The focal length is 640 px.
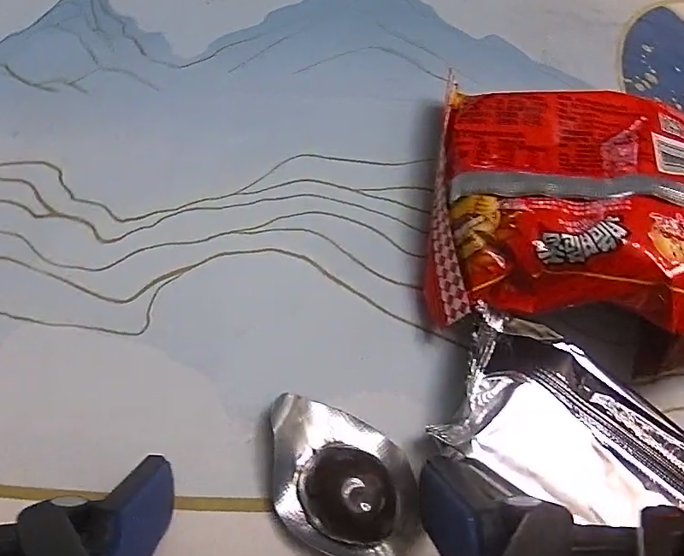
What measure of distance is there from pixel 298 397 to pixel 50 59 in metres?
0.17

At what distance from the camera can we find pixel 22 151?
0.21 m

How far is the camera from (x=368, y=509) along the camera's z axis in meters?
0.15

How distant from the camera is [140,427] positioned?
16.6 cm

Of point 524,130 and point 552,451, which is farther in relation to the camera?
point 524,130

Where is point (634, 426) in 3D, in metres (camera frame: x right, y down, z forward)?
(0.081, 0.039, 0.159)

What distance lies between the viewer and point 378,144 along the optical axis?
0.22 meters

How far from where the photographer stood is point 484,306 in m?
0.18

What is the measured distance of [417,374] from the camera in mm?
183

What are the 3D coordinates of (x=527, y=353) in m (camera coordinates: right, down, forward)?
(0.050, 0.020, 0.168)

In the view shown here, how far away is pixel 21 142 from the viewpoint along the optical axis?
0.21 m

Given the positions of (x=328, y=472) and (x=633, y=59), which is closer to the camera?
(x=328, y=472)

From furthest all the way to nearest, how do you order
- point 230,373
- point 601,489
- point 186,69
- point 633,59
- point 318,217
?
point 633,59
point 186,69
point 318,217
point 230,373
point 601,489

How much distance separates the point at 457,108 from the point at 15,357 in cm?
16.1

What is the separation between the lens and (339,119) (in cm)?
22.8

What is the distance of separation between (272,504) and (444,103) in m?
0.16

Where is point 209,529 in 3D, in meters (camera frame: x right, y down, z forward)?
(-0.034, 0.065, 0.155)

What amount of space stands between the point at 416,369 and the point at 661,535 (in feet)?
0.34

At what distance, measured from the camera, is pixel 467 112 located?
0.669 feet

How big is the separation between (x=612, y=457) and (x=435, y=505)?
0.06m

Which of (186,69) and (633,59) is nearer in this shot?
(186,69)

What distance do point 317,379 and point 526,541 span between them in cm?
9.8

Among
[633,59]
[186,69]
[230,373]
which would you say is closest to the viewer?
[230,373]
